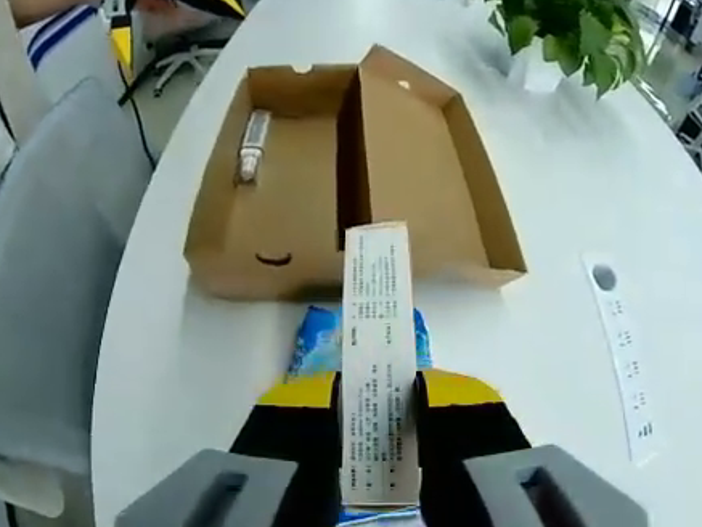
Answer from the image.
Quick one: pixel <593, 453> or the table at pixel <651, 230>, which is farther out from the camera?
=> the table at pixel <651, 230>
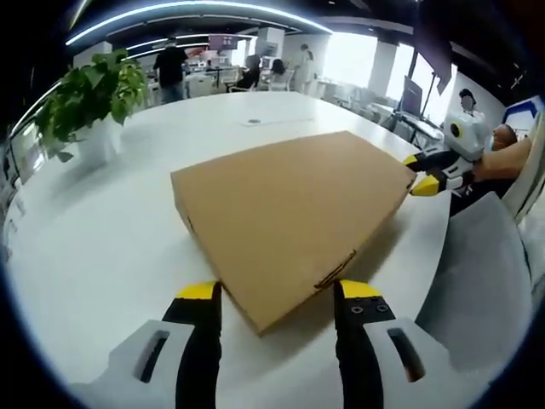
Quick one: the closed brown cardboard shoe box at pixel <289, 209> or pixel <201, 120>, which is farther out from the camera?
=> pixel <201, 120>
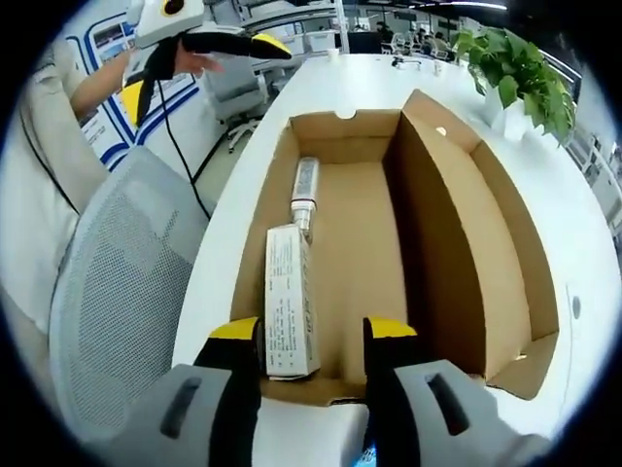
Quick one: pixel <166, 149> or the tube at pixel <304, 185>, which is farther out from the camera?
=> pixel <166, 149>
